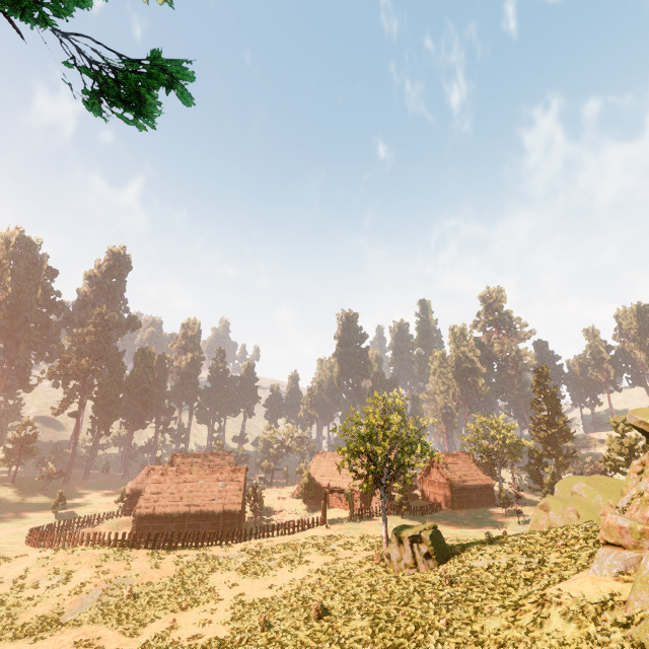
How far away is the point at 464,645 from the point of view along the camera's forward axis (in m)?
10.7

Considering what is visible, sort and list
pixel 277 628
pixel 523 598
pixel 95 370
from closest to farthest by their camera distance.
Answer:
pixel 523 598 < pixel 277 628 < pixel 95 370

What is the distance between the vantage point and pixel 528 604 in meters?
10.8

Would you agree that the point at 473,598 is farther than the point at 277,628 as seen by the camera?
No

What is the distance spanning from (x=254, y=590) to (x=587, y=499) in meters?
25.6

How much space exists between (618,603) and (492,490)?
51.7 metres

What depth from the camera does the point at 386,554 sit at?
2144cm

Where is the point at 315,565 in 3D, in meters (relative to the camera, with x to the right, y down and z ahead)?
(-0.66, 18.53, 24.97)

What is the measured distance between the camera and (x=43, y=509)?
1933 inches

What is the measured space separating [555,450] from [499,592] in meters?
55.3

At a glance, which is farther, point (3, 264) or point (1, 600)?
point (3, 264)

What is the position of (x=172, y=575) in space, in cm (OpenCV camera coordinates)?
(-1142, 1891, 2445)

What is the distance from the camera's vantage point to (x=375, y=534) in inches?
1320

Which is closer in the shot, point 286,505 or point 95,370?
point 286,505

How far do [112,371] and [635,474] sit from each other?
3437 inches

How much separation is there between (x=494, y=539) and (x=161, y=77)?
92.8ft

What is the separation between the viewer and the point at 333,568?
23.4 m

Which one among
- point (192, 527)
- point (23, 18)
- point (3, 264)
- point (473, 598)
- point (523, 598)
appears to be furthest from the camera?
point (3, 264)

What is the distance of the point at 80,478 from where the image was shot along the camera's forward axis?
67.8m

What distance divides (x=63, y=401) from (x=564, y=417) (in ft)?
313

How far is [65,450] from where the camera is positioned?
76938mm

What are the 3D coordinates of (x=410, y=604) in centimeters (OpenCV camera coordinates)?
(384, 1255, 1452)

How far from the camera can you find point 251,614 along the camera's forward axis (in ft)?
59.5
